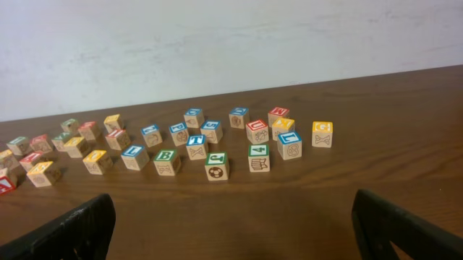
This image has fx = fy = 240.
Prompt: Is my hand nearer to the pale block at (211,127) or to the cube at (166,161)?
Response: the cube

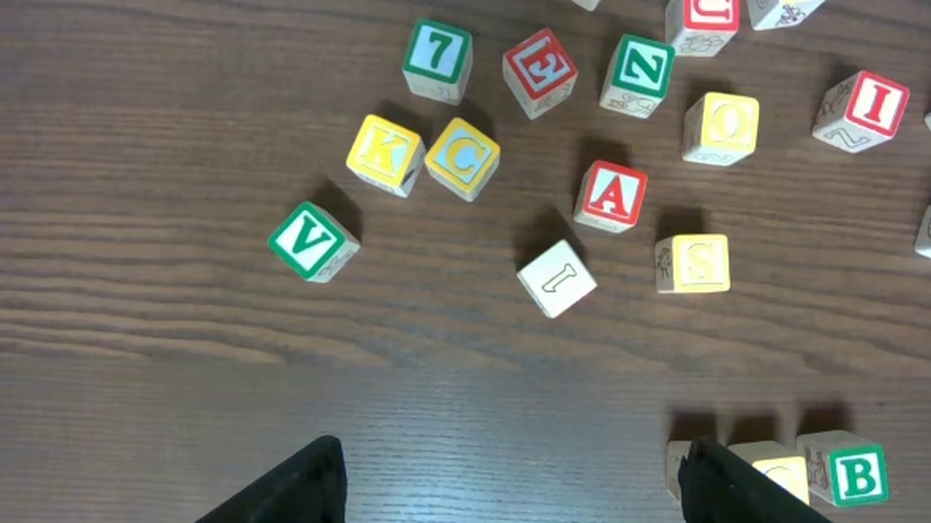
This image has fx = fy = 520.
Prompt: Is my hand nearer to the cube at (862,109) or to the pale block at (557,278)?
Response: the pale block

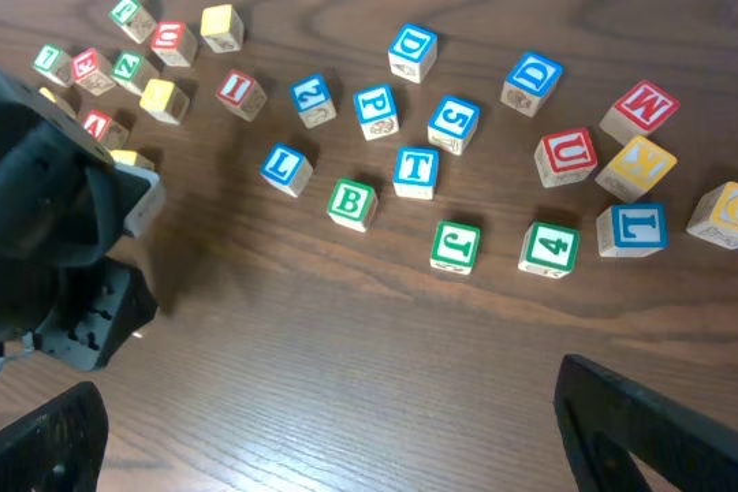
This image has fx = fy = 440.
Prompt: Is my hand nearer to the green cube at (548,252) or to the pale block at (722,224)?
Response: the green cube

